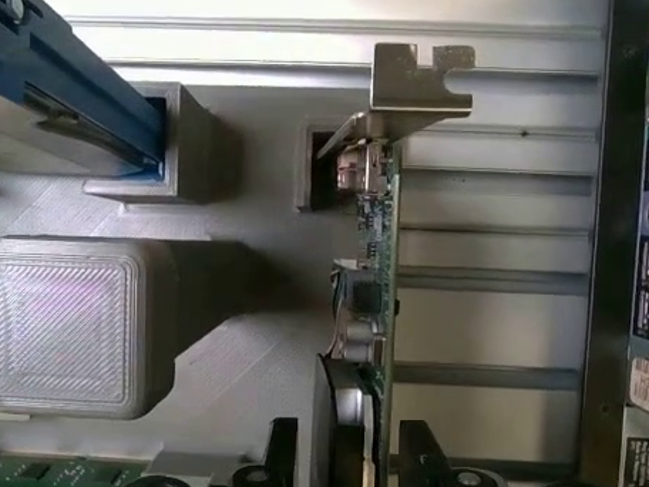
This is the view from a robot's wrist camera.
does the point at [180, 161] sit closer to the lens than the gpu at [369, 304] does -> No
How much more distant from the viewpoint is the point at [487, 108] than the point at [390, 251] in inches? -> Approx. 3.3 inches
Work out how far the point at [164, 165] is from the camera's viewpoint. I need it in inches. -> Approx. 7.4 inches
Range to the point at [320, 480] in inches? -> Approx. 6.2 inches
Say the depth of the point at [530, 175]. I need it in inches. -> Approx. 9.1 inches
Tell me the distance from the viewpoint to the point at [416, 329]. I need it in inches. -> Approx. 9.1 inches
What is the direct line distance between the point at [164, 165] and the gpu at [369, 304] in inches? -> Approx. 3.3 inches
